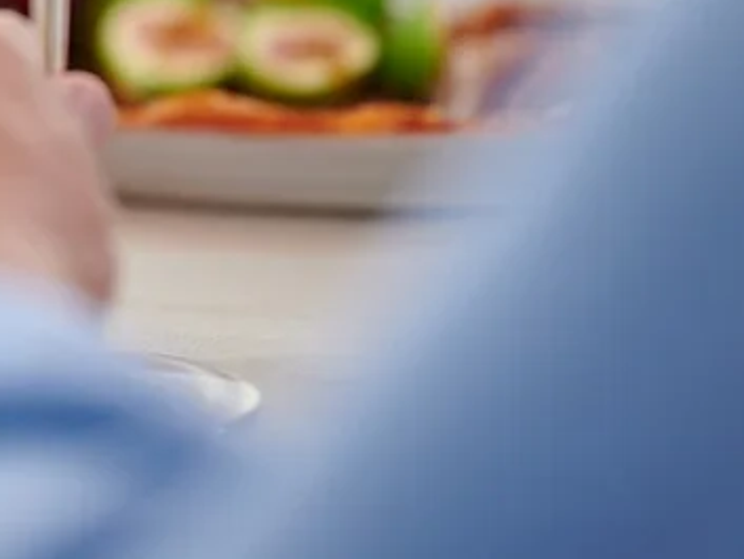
Please report the distance between the lens and the sliced fig at pixel (161,30).
114.5 centimeters.
How much distance lies between point (595,222) and point (660,150), point to point?
1.5 centimeters.
Depth to the white plate at pixel (298,169), please.
108.5 centimeters.
Compute the depth of point (340,182) in camera coordinates.
108.4 centimeters.
camera to point (441,336) distance pls
69.0 centimeters.
Tell me if point (595,222) is nearer to the camera than 100 centimeters. Return a boolean.
True
From the camera, how far is point (660,150)?
68.2 centimeters.
Between the sliced fig at pixel (161,30) and the white plate at pixel (298,169), how far is it?
7.3 centimeters.
